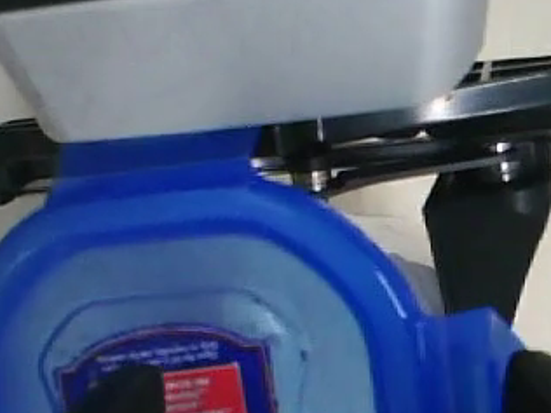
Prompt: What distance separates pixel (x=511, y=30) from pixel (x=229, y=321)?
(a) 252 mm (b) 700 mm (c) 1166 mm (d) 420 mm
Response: (a)

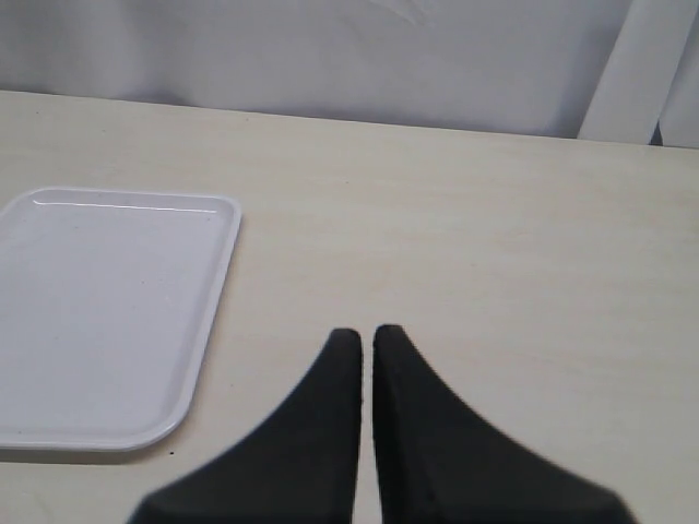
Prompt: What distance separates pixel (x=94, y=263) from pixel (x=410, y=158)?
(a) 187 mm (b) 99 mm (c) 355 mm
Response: (c)

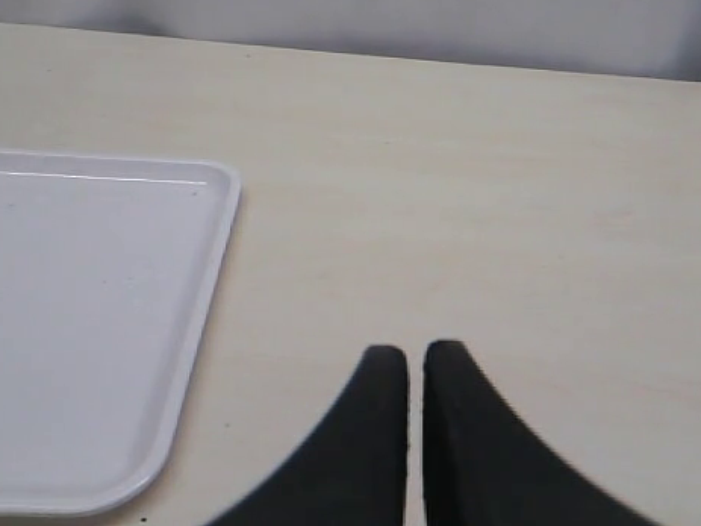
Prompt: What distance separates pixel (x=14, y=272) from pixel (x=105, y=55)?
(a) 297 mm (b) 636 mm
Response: (a)

